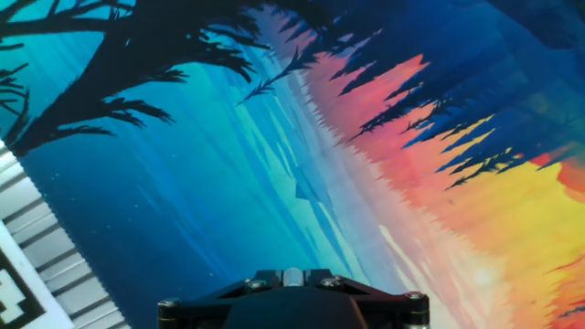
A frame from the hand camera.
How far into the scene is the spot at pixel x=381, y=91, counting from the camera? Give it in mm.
480mm
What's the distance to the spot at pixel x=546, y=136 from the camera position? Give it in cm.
46.9cm
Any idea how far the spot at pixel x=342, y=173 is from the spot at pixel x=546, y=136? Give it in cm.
23.3cm
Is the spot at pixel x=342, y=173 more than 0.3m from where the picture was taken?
yes
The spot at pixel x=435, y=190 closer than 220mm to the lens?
no
